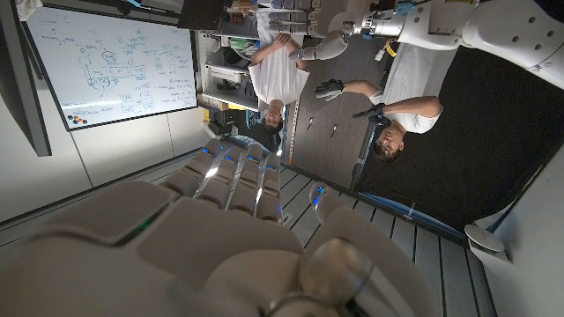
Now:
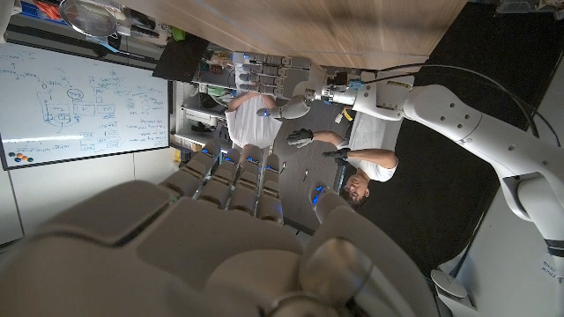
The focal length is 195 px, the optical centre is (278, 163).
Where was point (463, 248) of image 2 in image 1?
[508, 204]
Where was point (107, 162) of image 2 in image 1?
[146, 123]
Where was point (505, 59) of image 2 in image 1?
out of view
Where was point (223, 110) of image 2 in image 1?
[247, 65]
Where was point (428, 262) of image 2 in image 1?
[463, 218]
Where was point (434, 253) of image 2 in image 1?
[471, 209]
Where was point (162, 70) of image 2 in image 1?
[186, 20]
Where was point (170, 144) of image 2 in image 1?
[198, 104]
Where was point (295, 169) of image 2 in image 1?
[322, 125]
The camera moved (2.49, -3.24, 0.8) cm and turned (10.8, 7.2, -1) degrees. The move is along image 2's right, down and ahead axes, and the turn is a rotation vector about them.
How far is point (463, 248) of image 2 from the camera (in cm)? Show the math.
In image 1: (508, 204)
Lens distortion: small, but non-square pixels can throw off triangulation
Estimated depth ≈ 156.3 cm
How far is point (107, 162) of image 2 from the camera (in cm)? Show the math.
In image 1: (146, 123)
Lens distortion: small
Without the rotation = (146, 123) rotated by (-10.8, -7.2, 1) degrees = (111, 156)
Parallax in y = 156 - 162 = -6 px, too small to triangulate
Estimated depth ≈ 195.7 cm
